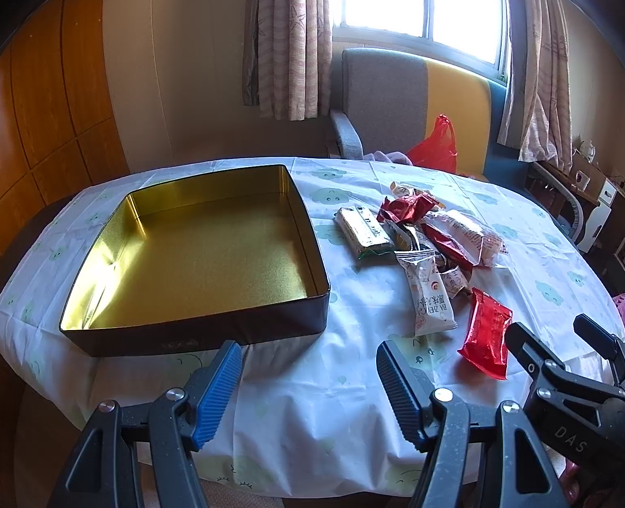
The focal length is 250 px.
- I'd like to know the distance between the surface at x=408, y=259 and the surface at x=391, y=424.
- 0.15 meters
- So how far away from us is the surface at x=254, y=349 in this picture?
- 0.21 meters
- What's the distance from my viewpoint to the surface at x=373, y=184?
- 0.45 meters
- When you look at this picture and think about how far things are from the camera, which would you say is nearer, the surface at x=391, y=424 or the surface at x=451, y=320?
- The surface at x=391, y=424
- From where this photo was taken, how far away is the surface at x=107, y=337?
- 0.16 meters
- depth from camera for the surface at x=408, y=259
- 0.24 meters
